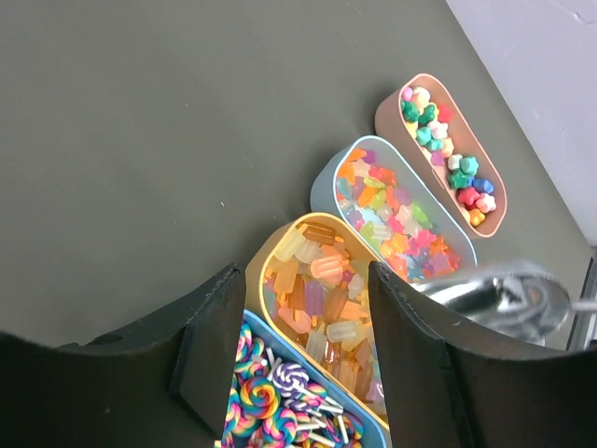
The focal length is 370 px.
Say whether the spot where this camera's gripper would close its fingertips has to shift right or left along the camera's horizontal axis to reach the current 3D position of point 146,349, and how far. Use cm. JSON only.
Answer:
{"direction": "left", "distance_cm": 2.9}

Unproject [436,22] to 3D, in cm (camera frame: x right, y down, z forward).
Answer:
(19.0, -28.9, 51.7)

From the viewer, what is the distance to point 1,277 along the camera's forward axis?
0.203 m

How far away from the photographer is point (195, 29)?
30.5 cm

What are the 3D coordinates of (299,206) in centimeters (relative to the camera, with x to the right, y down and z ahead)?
(-0.3, -1.6, 32.3)

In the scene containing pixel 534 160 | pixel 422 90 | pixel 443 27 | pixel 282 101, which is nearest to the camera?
pixel 282 101

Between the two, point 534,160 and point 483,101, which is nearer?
point 483,101

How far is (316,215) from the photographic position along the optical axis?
0.277 metres

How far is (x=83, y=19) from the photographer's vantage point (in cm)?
25.8

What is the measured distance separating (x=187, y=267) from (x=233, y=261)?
0.036 metres

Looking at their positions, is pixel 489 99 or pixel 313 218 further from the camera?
pixel 489 99

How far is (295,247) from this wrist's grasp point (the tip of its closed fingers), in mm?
130

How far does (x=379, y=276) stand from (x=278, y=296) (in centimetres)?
15.6

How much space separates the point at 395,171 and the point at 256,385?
231 mm

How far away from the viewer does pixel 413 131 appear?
1.309 feet

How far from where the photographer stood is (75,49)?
25.0cm

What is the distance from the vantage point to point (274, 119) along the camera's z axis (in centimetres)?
32.9

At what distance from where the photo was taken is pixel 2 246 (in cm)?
20.6

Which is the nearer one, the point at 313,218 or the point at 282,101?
the point at 313,218

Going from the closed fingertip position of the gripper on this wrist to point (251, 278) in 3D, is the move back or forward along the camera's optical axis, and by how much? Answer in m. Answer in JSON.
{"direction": "forward", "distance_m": 0.106}

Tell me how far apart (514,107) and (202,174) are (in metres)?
0.581

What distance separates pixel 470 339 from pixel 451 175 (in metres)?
0.397

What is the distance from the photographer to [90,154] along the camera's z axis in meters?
0.242

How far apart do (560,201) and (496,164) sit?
0.187m

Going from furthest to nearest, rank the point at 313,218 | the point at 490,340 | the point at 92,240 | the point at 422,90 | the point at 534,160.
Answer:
the point at 534,160 > the point at 422,90 > the point at 313,218 > the point at 92,240 > the point at 490,340

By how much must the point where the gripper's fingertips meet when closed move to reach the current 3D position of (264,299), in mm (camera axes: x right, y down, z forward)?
(-28, 34, 109)

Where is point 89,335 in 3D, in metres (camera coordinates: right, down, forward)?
(-0.130, 0.067, 0.220)
